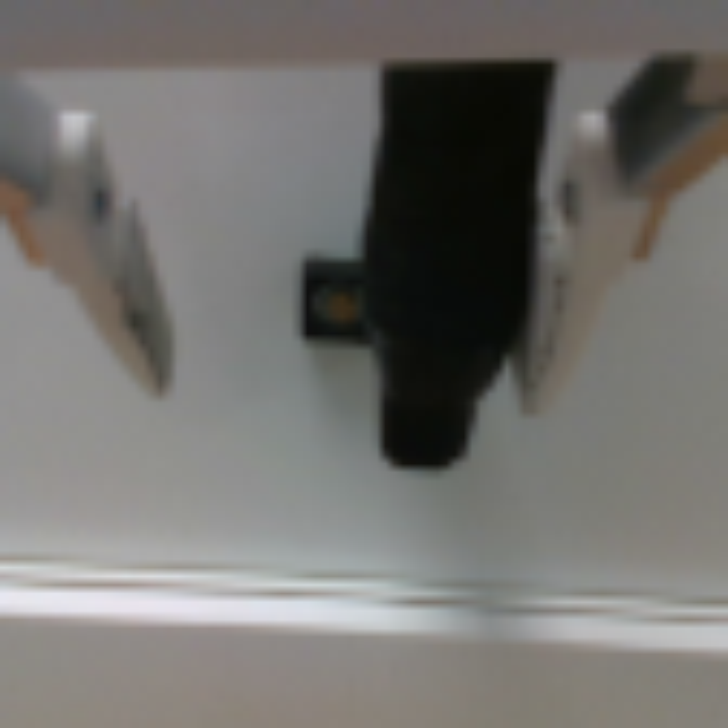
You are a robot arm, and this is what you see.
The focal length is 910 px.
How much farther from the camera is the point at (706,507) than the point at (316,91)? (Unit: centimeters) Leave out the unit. 4.0
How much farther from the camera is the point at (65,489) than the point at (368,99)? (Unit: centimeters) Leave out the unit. 3.9
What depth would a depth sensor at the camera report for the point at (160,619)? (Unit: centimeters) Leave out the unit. 28.1
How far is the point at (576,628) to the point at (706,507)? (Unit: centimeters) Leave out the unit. 5.6
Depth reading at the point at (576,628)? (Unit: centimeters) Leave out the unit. 28.8
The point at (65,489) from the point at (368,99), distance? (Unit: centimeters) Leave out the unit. 15.2
